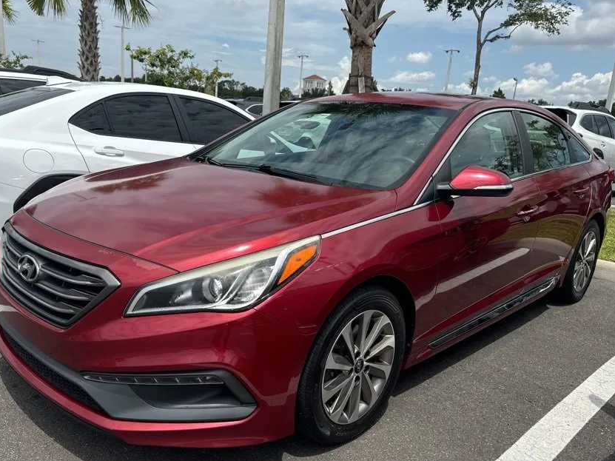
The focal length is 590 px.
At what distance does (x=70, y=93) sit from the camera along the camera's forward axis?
4968 mm

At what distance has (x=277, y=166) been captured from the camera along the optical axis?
11.2ft

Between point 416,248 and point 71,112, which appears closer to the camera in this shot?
point 416,248

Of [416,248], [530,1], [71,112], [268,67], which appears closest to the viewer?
[416,248]

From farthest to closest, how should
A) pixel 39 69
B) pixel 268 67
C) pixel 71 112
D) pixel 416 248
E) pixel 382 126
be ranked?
1. pixel 39 69
2. pixel 268 67
3. pixel 71 112
4. pixel 382 126
5. pixel 416 248

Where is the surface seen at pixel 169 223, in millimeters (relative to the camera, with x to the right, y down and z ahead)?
(-590, -28, 2499)

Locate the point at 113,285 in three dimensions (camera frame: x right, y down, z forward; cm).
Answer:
(-72, 20, 217)

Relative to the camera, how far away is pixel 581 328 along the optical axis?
457 centimetres

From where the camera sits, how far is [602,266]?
6.39 m

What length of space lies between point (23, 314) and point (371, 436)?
1680mm

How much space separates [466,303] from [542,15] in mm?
28327

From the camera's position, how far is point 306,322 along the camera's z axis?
91.5 inches

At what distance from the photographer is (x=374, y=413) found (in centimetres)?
284

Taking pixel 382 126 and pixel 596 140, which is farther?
pixel 596 140

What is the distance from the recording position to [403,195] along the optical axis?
292 cm

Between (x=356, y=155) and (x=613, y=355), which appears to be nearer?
(x=356, y=155)

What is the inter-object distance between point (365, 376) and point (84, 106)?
11.5ft

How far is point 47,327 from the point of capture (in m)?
2.30

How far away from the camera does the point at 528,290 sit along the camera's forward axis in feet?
13.6

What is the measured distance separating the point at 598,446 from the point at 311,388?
5.08ft

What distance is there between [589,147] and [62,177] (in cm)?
443

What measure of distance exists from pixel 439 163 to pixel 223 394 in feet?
5.52

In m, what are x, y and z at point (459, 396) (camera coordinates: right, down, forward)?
(0.85, 0.92, 3.32)
